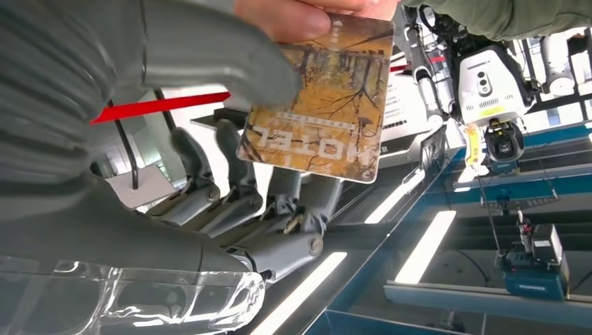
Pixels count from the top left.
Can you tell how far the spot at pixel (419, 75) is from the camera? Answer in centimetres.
About 180.2 centimetres.
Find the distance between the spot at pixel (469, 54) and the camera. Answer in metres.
About 1.571 metres.
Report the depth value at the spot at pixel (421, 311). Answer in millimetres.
About 2239 millimetres.
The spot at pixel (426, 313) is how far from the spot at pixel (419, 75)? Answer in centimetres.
About 170.3 centimetres.
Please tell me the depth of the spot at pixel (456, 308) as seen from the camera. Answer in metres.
About 2.097 metres.
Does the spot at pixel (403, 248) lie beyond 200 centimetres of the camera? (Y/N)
Y.
